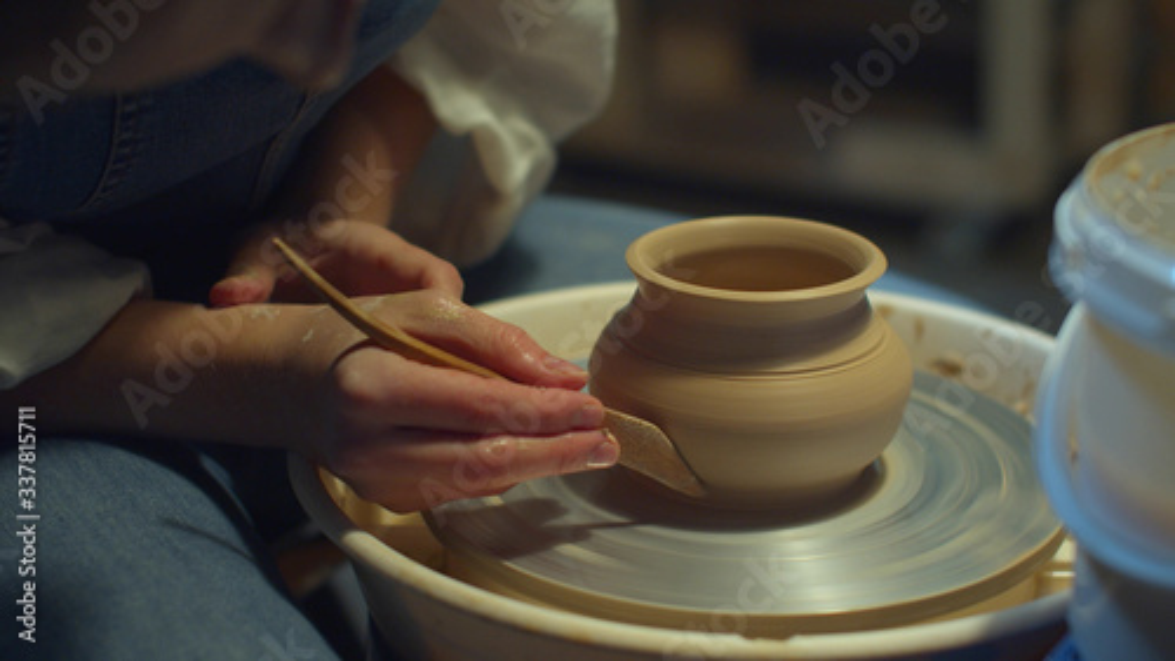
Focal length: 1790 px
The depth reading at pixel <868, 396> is 69.3 centimeters.
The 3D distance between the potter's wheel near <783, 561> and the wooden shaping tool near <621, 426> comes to 8.1 centimeters.
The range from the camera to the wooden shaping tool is 69.4 centimeters.
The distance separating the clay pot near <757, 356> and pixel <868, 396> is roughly 4.6 centimeters.
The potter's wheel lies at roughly 67.7 centimeters from the camera.
